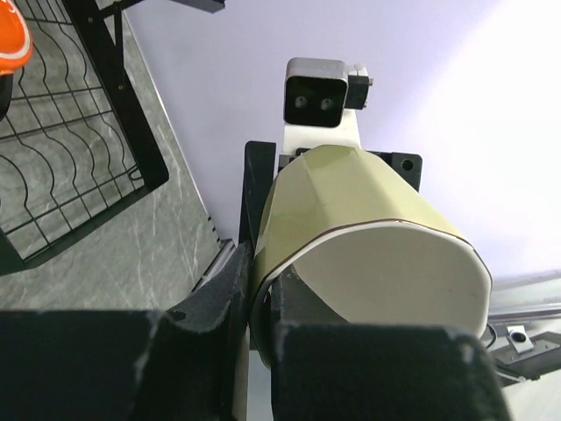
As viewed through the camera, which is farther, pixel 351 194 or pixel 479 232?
pixel 479 232

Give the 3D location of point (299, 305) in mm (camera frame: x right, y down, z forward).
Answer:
(5, 23, 83)

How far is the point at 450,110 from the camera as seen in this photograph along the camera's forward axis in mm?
674

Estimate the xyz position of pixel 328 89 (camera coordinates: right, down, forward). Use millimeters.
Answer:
(32, -81, 224)

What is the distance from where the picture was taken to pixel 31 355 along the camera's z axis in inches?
1.24

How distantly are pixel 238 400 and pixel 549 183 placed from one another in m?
0.853

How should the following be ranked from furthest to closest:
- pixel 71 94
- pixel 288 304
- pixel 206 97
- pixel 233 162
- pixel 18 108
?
pixel 233 162
pixel 206 97
pixel 71 94
pixel 18 108
pixel 288 304

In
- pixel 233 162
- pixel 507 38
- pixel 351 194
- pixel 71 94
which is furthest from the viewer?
pixel 233 162

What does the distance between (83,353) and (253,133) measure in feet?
2.451

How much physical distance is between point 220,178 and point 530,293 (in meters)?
0.790

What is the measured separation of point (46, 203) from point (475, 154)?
75.5 cm

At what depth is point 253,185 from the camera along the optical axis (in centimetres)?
22.0

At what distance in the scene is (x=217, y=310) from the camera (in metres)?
0.079

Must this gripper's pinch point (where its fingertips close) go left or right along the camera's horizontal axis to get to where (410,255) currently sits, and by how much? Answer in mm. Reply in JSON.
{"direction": "right", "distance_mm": 62}

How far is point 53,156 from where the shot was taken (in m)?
0.440

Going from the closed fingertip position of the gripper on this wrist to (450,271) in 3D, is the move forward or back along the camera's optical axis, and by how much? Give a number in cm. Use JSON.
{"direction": "back", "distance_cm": 2.0}

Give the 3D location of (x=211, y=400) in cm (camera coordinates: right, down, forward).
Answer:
(-1.1, 3.1, 5.6)

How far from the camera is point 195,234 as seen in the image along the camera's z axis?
727 mm

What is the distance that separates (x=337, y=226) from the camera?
0.105 m

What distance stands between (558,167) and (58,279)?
89.5 centimetres

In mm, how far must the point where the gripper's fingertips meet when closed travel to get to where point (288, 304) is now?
66

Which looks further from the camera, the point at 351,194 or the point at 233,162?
the point at 233,162

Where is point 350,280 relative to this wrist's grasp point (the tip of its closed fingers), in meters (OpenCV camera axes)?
(0.039, 0.014, 0.013)

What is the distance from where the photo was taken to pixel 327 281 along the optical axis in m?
0.163

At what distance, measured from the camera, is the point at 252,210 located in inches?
8.69

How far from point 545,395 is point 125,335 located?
3.523 ft
